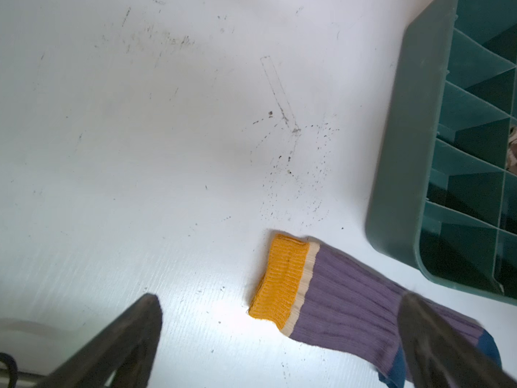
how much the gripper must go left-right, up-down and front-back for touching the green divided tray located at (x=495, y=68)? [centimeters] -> right by 26.4, up by 5.9 and forward by 24.9
